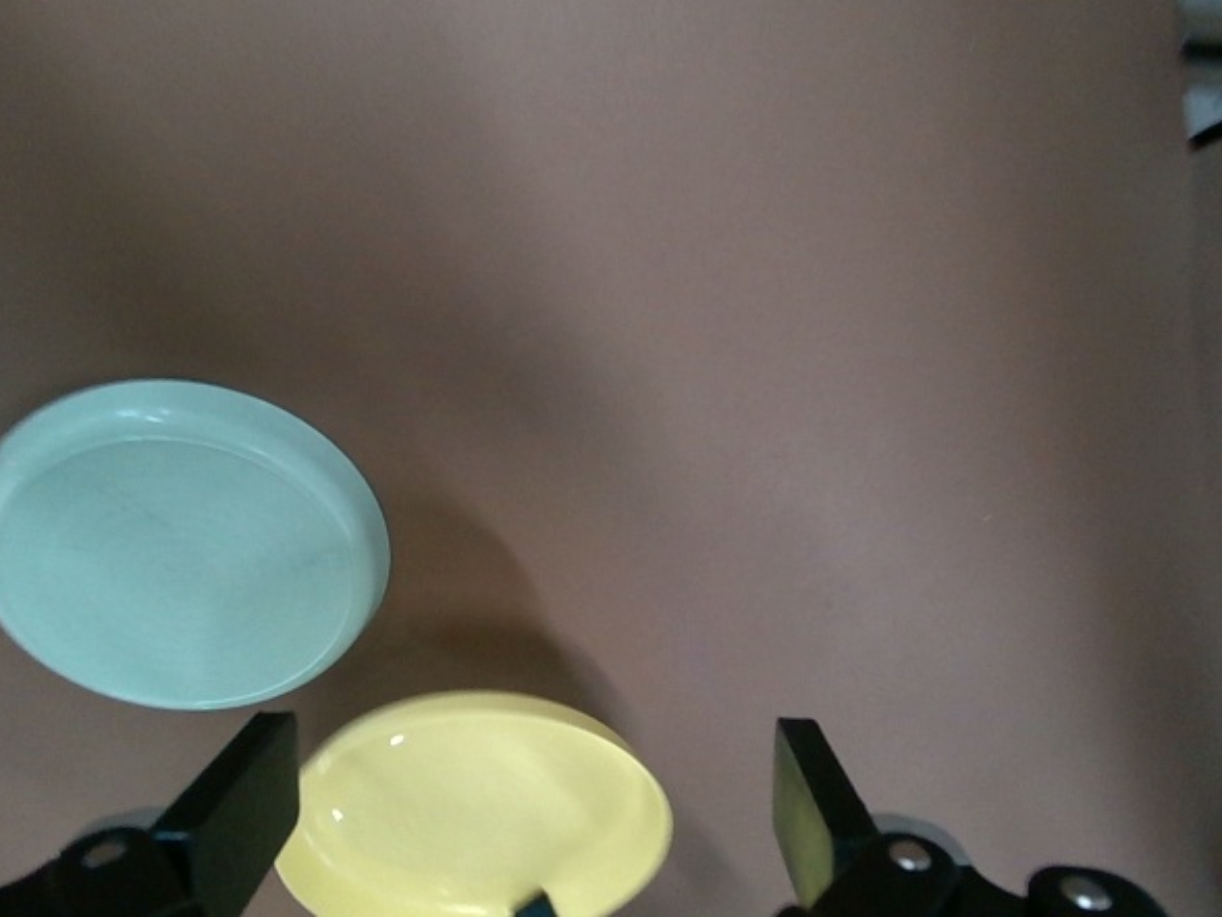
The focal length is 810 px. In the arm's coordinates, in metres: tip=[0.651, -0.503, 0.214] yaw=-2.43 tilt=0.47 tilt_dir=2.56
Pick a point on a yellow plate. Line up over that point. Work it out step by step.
Yellow plate: pixel (460, 803)
Spot straight below the gripper: (490, 327)
Error right in the picture ≈ -0.037 m
Error up in the picture ≈ -0.223 m
Picture right, in the arm's axes = (cos(yaw), sin(yaw)) = (cos(-2.43), sin(-2.43)) = (-0.757, -0.653)
Picture up, in the arm's axes = (-sin(yaw), cos(yaw)) = (0.653, -0.757)
Move = error right * picture right + error up * picture up = -0.037 * (-0.757, -0.653) + (-0.223) * (0.653, -0.757) = (-0.118, 0.193) m
New position = tip + move = (0.651, -0.503) + (-0.118, 0.193) = (0.533, -0.310) m
Length of the move = sqrt((-0.118)^2 + 0.193^2) = 0.226 m
Lined up already (within 0.02 m)? 0.226 >= 0.02, so no
